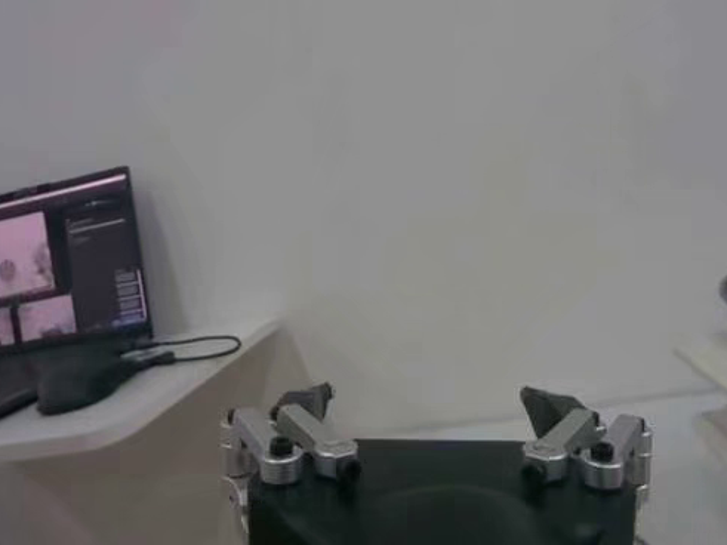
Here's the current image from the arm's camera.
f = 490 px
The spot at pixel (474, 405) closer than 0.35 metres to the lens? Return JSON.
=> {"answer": false}
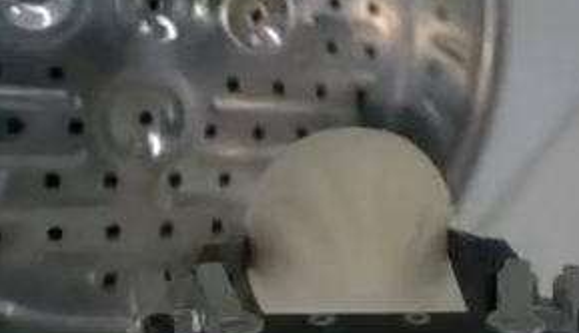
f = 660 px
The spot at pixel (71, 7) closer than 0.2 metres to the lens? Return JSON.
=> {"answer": false}
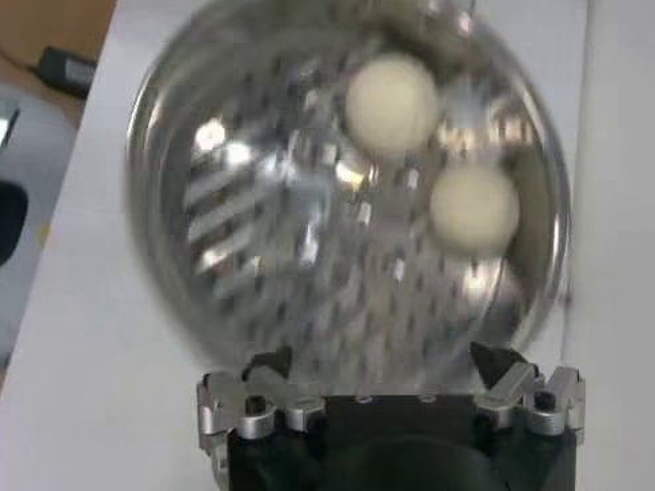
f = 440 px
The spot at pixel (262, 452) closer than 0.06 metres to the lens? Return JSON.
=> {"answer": false}
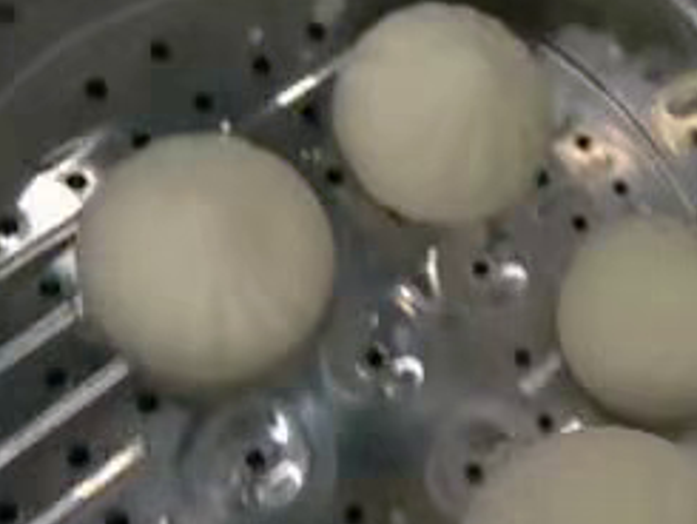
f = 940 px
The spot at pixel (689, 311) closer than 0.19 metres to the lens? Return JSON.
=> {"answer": false}
